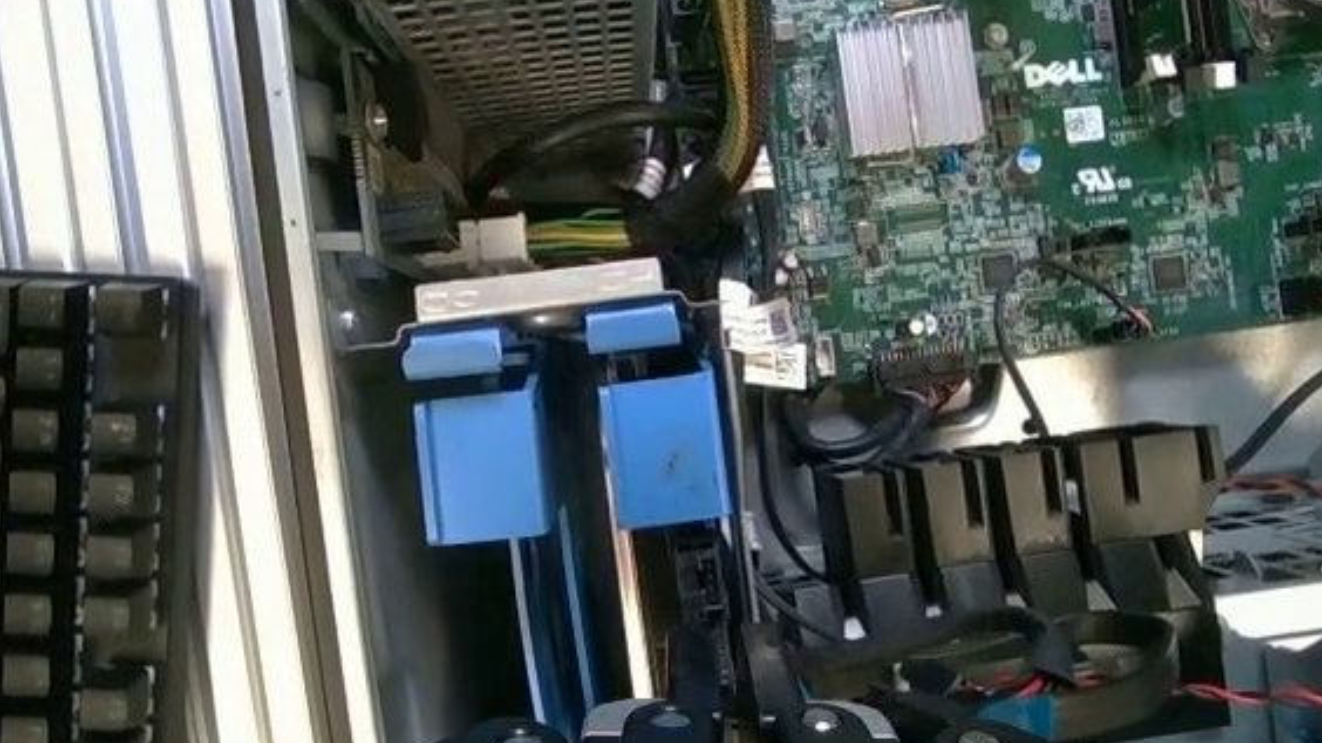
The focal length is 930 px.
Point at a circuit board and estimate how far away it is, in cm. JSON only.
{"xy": [903, 244], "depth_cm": 30.8}
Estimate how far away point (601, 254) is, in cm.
23.7
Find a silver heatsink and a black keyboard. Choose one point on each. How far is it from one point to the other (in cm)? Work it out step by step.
Silver heatsink: pixel (908, 78), depth ≈ 29.9 cm
Black keyboard: pixel (50, 383), depth ≈ 28.6 cm
Difference in the image plane ≈ 28.9 cm
Depth difference = 29.9 − 28.6 = 1.3 cm
Straight-line distance = √(difference in the image plane² + depth difference²) = √(28.9² + 1.3²) = 28.9 cm
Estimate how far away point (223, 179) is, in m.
0.326
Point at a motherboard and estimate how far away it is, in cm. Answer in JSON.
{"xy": [1086, 62], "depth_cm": 31.0}
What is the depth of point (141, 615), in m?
0.297
